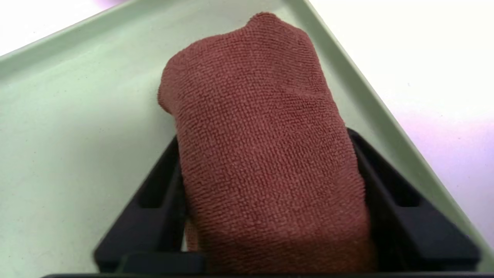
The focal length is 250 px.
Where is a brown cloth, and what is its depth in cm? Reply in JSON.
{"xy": [273, 182], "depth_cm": 7.7}
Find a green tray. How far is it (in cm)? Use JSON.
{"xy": [88, 130], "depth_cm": 14.6}
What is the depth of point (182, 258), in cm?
6.1
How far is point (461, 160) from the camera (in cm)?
14.5
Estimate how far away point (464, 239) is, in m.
0.065
